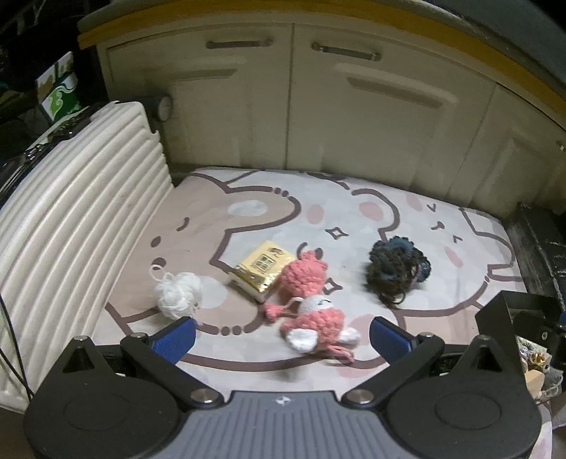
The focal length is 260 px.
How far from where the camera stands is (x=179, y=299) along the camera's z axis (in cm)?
27.7

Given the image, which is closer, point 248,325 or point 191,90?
point 248,325

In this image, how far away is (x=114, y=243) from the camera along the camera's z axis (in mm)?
341

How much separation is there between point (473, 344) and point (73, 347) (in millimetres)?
149

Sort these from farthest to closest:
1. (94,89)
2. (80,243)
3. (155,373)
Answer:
(94,89) → (80,243) → (155,373)

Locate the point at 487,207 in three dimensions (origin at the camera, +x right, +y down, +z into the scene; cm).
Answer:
(47.7, -11.9, 47.2)

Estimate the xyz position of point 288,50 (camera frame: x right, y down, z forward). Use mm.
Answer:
(9, -320, 314)

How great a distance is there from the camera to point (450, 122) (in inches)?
13.90

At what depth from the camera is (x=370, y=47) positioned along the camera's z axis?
0.286 meters

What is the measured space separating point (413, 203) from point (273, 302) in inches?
13.39

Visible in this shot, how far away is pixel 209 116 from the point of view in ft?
1.401

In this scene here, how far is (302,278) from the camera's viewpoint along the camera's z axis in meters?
0.302

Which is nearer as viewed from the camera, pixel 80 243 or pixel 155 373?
pixel 155 373

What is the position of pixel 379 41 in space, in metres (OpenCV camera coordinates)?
(0.145, -0.324, 0.274)

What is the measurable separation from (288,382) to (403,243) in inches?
9.22

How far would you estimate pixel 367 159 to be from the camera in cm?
46.1

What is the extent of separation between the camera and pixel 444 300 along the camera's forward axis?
34.1 centimetres

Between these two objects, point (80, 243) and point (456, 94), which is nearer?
point (80, 243)

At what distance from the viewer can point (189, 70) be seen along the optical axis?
0.350 m

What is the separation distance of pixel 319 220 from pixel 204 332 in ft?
0.819

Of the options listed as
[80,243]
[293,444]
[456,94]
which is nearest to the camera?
[293,444]

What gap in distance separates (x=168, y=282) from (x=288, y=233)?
0.198 metres

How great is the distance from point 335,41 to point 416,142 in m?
0.232
